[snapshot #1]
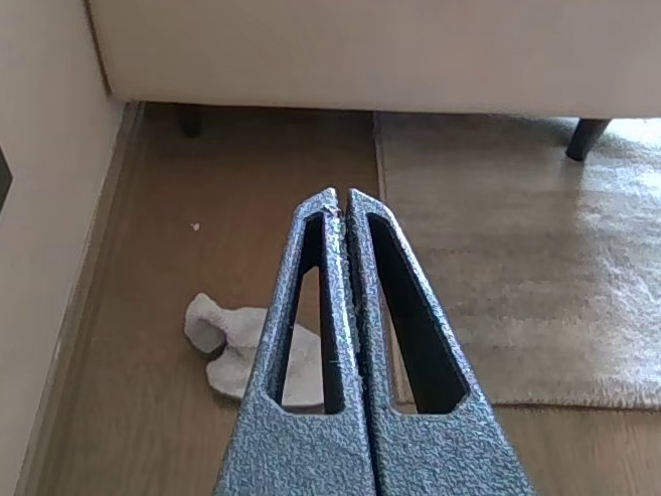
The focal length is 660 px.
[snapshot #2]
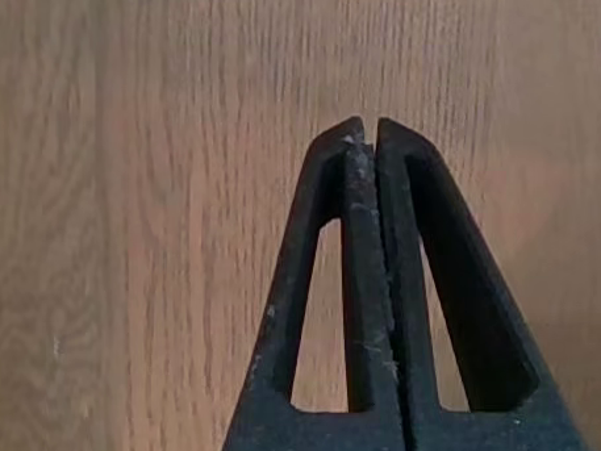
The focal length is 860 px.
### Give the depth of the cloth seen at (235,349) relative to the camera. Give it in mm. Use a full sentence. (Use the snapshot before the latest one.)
Measured from the camera, the cloth seen at (235,349) is 811 millimetres away.

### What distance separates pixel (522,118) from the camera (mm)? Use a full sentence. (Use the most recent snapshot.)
Measured from the camera, pixel (522,118) is 556 millimetres away.

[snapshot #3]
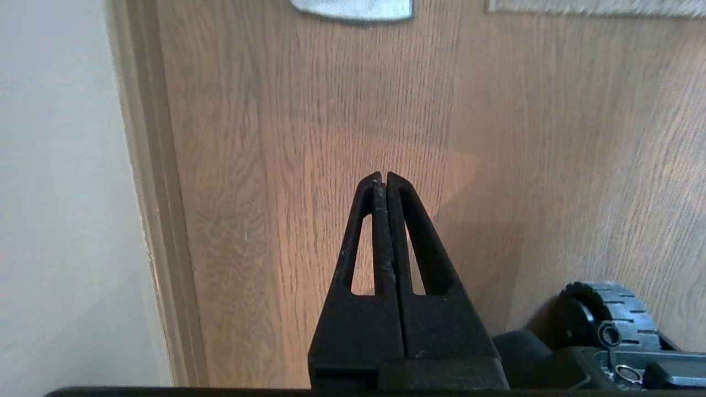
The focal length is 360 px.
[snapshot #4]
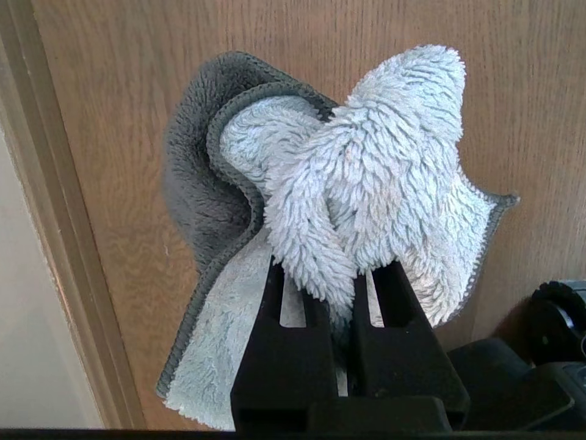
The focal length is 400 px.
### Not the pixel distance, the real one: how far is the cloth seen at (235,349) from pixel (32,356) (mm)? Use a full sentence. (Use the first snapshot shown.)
From the cloth seen at (235,349) to pixel (32,356) it is 240 millimetres.

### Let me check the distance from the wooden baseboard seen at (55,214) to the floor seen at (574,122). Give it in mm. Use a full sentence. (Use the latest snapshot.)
In the real scene, the wooden baseboard seen at (55,214) and the floor seen at (574,122) are separated by 580 millimetres, point to point.

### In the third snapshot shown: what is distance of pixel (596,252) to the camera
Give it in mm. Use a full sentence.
Looking through the camera, pixel (596,252) is about 536 millimetres away.

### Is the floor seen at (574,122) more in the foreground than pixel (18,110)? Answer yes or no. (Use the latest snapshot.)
no

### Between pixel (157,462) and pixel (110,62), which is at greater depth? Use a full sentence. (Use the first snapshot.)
Of pixel (157,462) and pixel (110,62), the more remote from the camera is pixel (110,62).

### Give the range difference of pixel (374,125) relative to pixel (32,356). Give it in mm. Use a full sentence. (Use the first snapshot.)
Pixel (374,125) is farther from the camera than pixel (32,356) by 481 millimetres.

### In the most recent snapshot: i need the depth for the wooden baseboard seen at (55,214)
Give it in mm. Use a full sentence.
The depth of the wooden baseboard seen at (55,214) is 423 millimetres.

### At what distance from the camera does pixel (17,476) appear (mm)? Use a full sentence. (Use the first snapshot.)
Pixel (17,476) has a depth from the camera of 654 millimetres.

